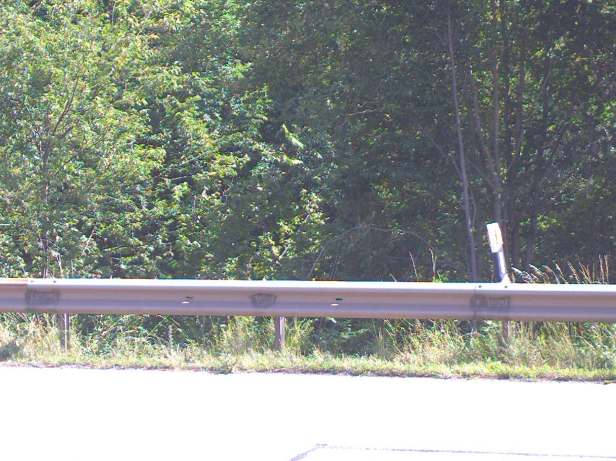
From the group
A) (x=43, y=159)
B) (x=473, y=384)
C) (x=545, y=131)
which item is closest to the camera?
(x=473, y=384)

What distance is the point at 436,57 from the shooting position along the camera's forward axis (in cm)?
2081

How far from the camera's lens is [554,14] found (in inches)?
873

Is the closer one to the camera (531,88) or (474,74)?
(474,74)

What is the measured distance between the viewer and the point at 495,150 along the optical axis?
2262 cm

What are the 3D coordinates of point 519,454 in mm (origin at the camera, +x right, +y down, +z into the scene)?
(1242, 1305, 11107)

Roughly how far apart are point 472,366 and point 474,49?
5802 millimetres

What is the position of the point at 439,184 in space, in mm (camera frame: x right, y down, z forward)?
(1432, -497, 20704)

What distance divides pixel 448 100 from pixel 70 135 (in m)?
6.29

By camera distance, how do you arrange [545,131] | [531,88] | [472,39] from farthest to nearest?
[531,88] → [545,131] → [472,39]

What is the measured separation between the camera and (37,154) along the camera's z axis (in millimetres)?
26717

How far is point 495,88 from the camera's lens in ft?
70.0

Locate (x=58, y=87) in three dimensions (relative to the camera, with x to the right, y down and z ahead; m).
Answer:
(-3.25, -1.86, 24.48)

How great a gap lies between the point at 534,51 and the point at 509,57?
0.29 metres

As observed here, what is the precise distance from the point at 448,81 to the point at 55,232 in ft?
18.8

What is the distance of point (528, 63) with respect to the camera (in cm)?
2190

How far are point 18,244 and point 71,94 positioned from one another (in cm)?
359

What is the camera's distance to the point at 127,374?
15.5 meters

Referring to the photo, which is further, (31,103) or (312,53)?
(31,103)

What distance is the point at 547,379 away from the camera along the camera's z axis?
49.2 feet

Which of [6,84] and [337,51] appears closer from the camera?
[337,51]

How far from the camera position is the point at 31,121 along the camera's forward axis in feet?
81.0

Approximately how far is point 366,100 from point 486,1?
2227 millimetres
